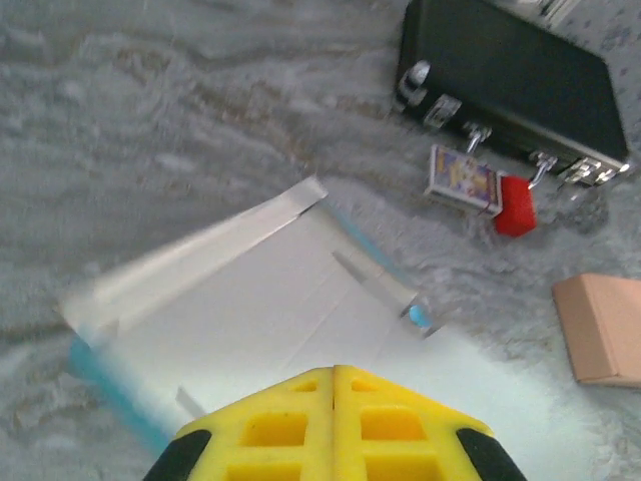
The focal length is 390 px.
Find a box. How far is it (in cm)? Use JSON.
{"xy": [599, 306], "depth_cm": 38.5}
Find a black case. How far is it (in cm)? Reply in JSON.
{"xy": [504, 74], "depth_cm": 45.8}
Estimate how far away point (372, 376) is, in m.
0.083
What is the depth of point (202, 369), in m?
0.288
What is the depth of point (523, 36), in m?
0.509
